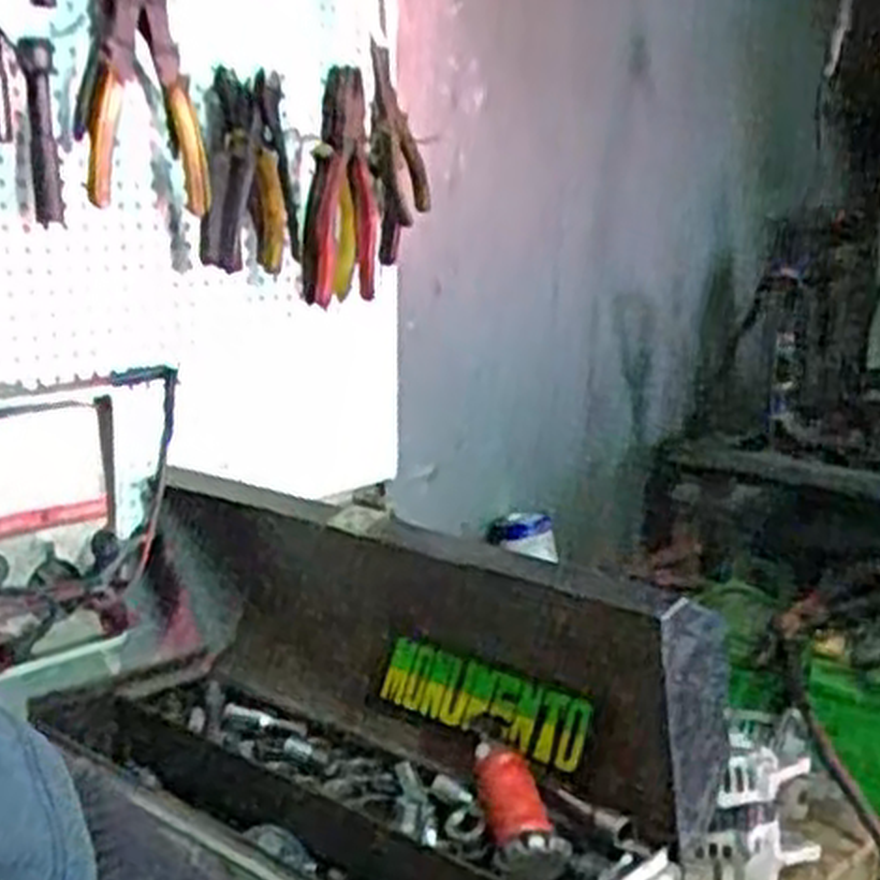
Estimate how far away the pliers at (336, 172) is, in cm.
103.4
